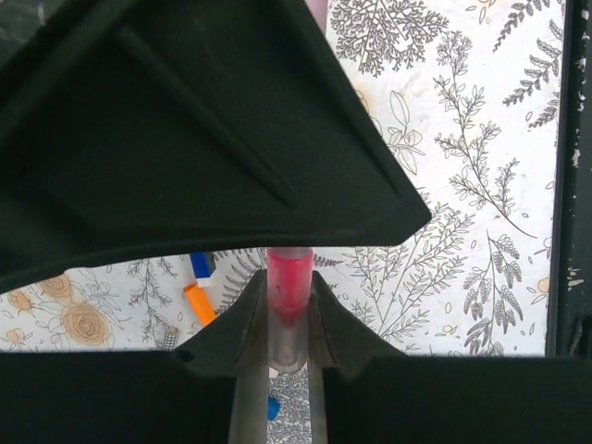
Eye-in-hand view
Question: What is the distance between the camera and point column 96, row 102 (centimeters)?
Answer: 6.9cm

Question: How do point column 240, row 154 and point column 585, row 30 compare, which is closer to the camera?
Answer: point column 240, row 154

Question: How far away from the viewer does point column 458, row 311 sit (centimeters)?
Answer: 26.4cm

